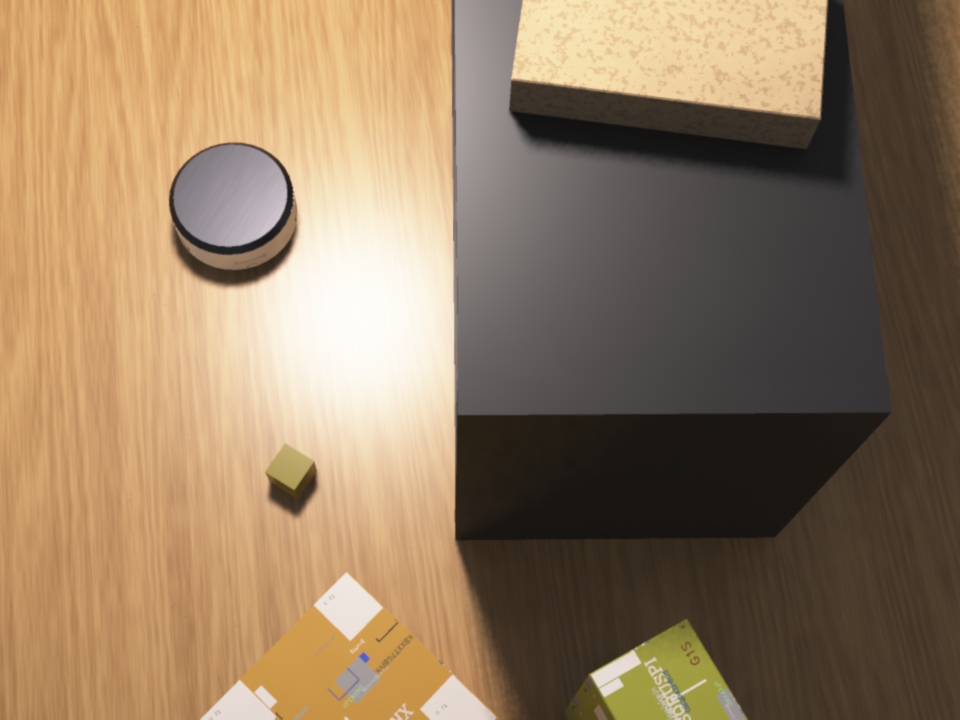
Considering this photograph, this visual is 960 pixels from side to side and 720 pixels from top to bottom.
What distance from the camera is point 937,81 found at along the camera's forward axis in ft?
3.522

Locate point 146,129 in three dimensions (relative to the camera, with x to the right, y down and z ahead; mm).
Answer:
(-240, -166, 1046)

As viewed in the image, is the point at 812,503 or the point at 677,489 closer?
the point at 677,489

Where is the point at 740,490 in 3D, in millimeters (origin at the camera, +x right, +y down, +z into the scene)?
(150, 75, 838)

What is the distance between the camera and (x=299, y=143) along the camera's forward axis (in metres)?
1.045

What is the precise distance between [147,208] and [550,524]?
36.7 cm

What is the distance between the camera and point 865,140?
1055 mm

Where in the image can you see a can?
(233, 206)

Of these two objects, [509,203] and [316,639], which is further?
[316,639]

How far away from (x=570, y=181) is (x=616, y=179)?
0.024 metres

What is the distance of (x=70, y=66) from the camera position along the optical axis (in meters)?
1.063

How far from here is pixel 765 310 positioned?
2.362 ft

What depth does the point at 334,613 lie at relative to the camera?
2.962 ft

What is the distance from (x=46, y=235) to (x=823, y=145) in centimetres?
54.8

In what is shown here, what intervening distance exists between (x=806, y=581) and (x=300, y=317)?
381mm

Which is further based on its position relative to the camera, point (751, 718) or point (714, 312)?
point (751, 718)

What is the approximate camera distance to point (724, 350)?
0.712 m

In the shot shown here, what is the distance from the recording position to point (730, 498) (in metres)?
0.855
